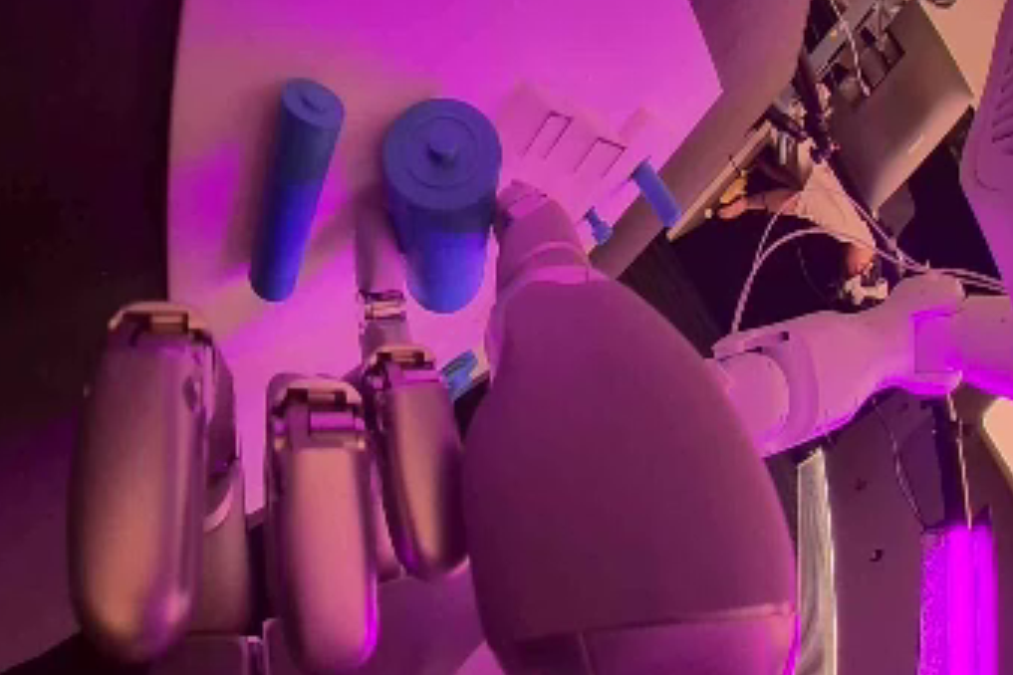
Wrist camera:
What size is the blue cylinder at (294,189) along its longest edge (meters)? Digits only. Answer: 0.049
